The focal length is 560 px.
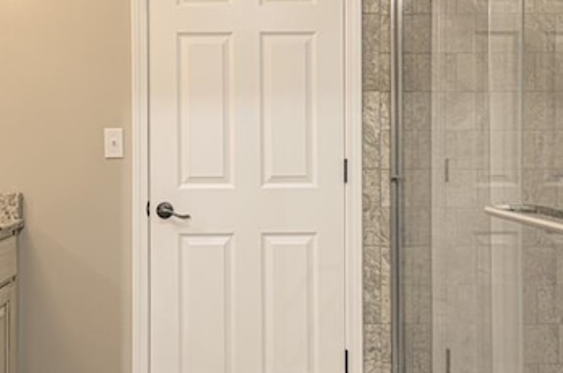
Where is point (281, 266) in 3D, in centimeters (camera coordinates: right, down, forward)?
(0, 31, 227)

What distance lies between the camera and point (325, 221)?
2.26 meters

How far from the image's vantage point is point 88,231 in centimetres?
220

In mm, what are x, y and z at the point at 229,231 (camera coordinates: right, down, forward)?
(-208, 172, 2241)

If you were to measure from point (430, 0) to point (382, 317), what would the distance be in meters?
1.21

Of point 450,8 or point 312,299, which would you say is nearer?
point 450,8

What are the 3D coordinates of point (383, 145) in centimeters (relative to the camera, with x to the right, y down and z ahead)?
(40, -17, 223)

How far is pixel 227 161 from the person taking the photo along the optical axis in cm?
221

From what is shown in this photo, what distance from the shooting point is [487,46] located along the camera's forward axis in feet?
5.09

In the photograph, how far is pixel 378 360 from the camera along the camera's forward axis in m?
2.30

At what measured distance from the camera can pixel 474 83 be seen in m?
1.65

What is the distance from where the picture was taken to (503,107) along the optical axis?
1.48m

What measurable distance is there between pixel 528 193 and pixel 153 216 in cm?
137

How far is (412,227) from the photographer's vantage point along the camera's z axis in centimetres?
213

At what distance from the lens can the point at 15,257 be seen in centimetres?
215

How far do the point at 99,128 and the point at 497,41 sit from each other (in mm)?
1463

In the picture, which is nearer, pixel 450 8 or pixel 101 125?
pixel 450 8

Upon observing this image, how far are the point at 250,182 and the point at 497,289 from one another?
39.5 inches

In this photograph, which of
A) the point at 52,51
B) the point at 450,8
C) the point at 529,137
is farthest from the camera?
the point at 52,51

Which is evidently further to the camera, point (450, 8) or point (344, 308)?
point (344, 308)

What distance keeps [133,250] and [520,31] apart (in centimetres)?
156

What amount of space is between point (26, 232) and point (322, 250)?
116cm

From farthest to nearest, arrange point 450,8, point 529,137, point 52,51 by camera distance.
point 52,51 > point 450,8 > point 529,137
